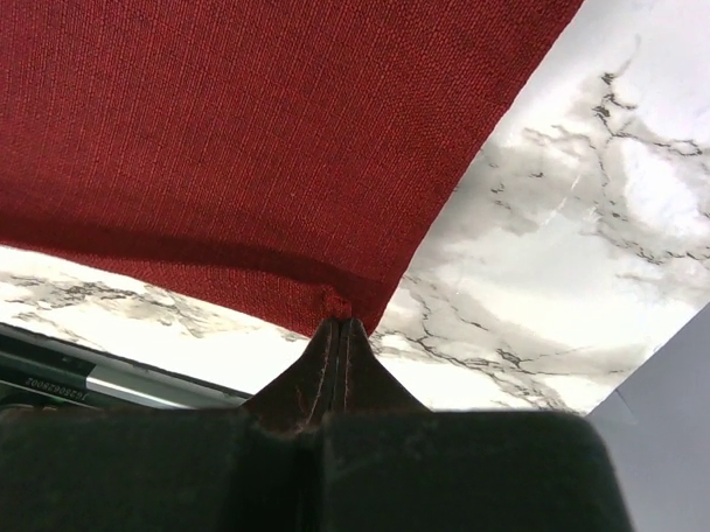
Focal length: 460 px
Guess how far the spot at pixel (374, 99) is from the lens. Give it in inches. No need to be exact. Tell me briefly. The spot at pixel (374, 99) sits 6 in from the camera.
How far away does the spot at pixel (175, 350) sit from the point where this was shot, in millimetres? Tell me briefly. Looking through the camera, the spot at pixel (175, 350) is about 233 mm away.
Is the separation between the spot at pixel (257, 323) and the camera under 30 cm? Yes.
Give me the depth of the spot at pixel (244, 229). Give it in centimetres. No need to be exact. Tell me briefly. The estimated depth of the spot at pixel (244, 229) from the camera is 18 cm.
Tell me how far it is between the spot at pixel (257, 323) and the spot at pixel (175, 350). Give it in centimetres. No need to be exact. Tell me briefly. The distance from the spot at pixel (257, 323) to the spot at pixel (175, 350) is 5 cm.
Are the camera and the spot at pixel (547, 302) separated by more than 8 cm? Yes.
